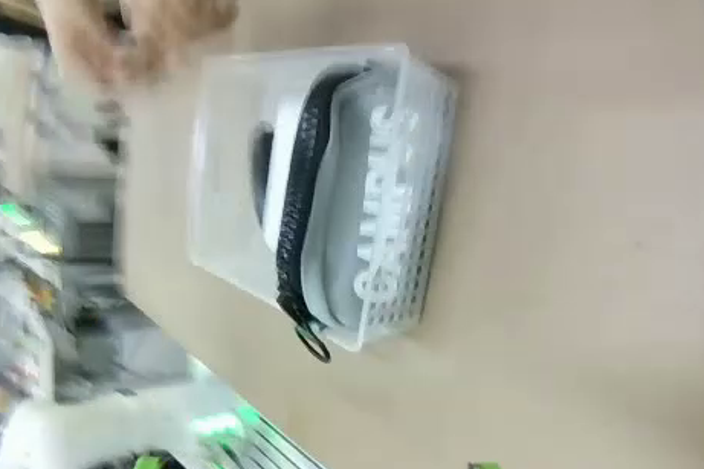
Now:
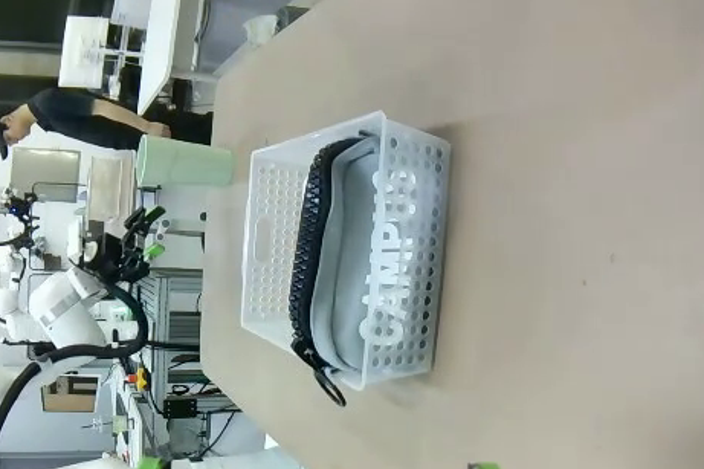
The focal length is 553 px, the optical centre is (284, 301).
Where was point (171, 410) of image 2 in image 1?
[81, 328]
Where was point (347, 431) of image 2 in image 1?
[316, 381]
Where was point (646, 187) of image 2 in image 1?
[686, 177]
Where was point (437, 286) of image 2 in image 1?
[432, 239]
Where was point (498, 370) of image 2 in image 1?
[501, 335]
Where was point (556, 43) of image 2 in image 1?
[598, 7]
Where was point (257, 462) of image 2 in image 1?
[191, 393]
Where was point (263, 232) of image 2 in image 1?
[218, 160]
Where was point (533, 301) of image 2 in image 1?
[547, 270]
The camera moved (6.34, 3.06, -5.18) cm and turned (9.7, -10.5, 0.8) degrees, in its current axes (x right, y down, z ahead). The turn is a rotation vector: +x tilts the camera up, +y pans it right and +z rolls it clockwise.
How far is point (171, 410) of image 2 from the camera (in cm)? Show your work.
Same point in image 1: (81, 328)
Lens distortion: too large to triangulate
Depth by eye: about 228.4 cm
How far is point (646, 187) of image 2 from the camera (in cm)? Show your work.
Same point in image 1: (686, 177)
Lens distortion: too large to triangulate
Depth by eye: about 26.5 cm
